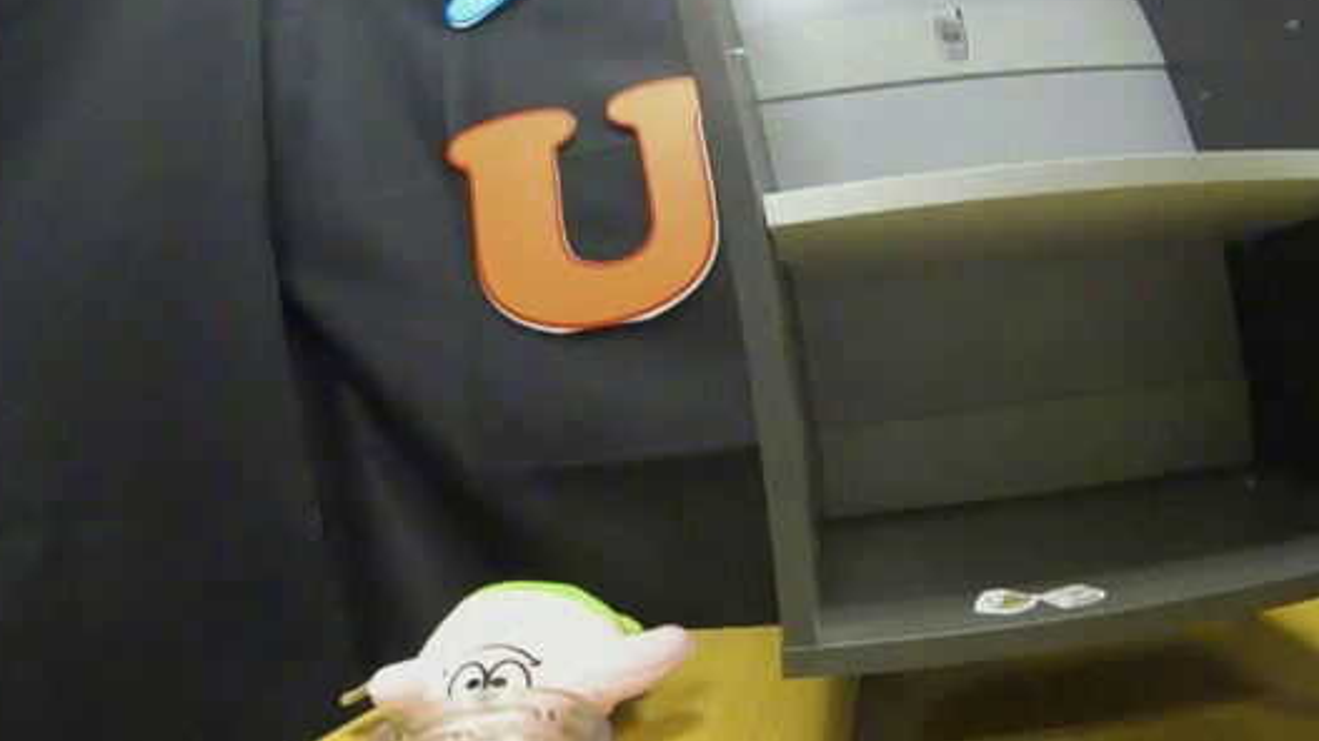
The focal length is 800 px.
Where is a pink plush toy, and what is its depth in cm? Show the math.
Pixel: (531, 637)
Edges: (420, 652), (690, 642)
Apparent size = √((690 - 420)² + (652 - 642)²) = 270 px
Real size ≈ 18.5 cm
Distance = focal length · real size / apparent size = 800 · 18.5 / 270 = 54.8 cm
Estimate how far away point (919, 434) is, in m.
0.52
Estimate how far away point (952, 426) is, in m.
0.51
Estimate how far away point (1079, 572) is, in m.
0.32
